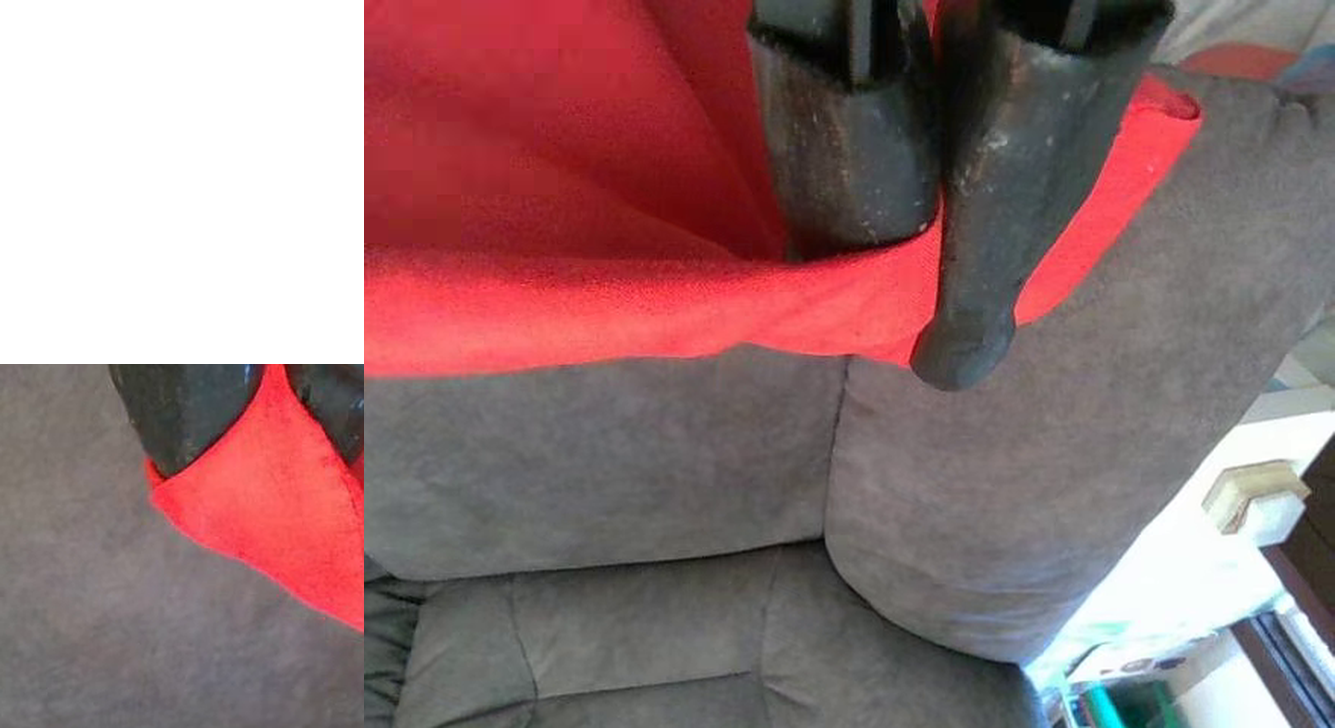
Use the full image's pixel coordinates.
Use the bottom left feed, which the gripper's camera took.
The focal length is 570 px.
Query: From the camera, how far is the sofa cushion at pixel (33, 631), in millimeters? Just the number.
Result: 425
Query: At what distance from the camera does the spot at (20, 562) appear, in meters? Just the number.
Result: 0.391
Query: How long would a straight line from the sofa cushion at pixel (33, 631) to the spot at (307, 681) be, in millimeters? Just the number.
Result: 230
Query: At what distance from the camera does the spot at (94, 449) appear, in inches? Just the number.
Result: 14.2
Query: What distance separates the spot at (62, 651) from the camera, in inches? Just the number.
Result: 17.2
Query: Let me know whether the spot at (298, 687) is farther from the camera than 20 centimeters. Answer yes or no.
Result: yes
